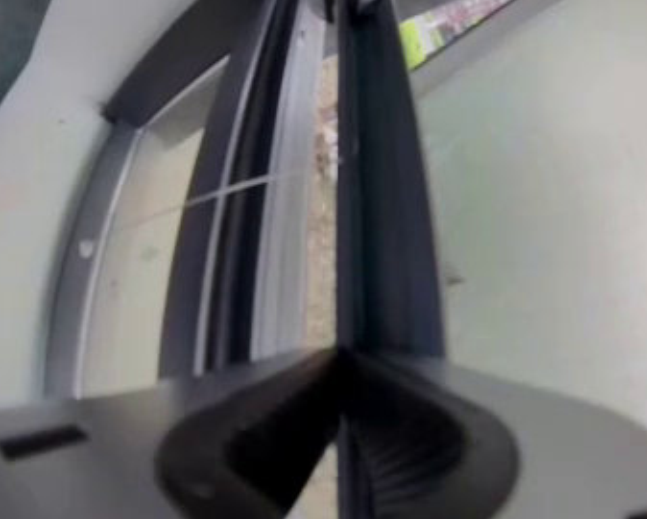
[request] Point <413, 306> is it farther from camera than point <196, 233>?
[reply] nope
[request] Farther one, point <542, 98> or point <200, 206>?
[reply] point <542, 98>
[request] Guess how far the rail seen at <383, 187> is from the lens.
[reply] 13.1 cm
[request] By what amount is point <250, 85> deeper than point <359, 285>?
[reply] 8.0 cm
[request] Say whether point <262, 27> is located less than 10 cm from the camera that shot this.
[reply] nope
